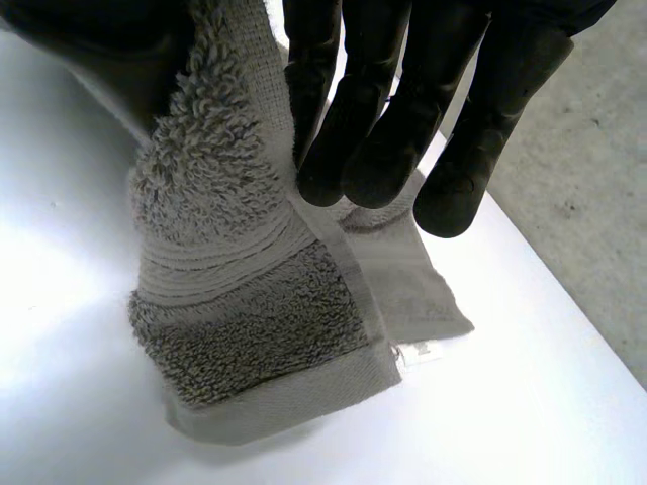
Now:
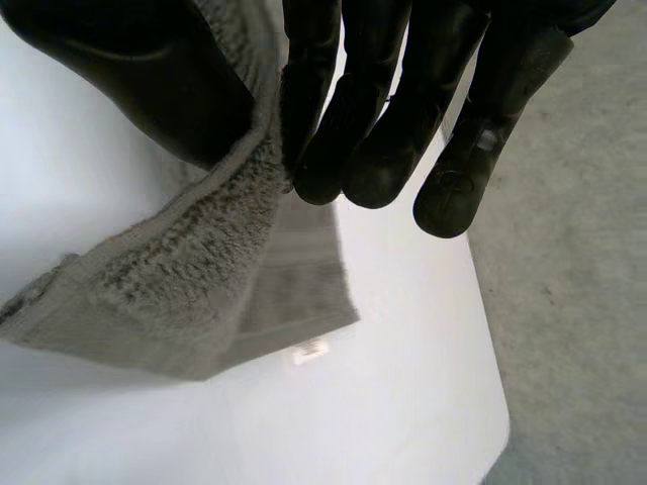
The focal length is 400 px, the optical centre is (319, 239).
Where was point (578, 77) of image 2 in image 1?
[619, 68]
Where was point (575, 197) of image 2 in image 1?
out of view
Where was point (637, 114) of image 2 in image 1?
out of view
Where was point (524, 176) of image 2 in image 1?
[602, 195]
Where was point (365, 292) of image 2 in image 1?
[500, 425]
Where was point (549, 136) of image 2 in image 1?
[614, 142]
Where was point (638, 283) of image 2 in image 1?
out of view
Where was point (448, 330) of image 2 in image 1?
[609, 422]
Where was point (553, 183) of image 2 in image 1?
[646, 191]
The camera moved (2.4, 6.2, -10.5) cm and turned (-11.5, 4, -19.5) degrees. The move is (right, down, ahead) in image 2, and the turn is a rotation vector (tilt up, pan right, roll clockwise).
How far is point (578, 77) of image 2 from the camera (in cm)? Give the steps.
Match in image 1: (619, 68)
Lens distortion: small
With the camera's turn undone = (619, 68) rotated by (11.5, -4, 19.5) degrees = (653, 92)
Disparity in x = 653 - 578 = 75 px
Pixels from centre = 653 - 319 = 334 px
Depth = (focal length * move right - pixels from centre * move ahead) / disparity = (400 * 2.4 - 334 * (-10.5)) / 75 = (960 - (-3507)) / 75 = 4467 / 75 = 59.6 cm
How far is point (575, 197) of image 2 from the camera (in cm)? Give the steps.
Match in image 1: out of view, so can't triangulate
Depth ~ 60.8 cm
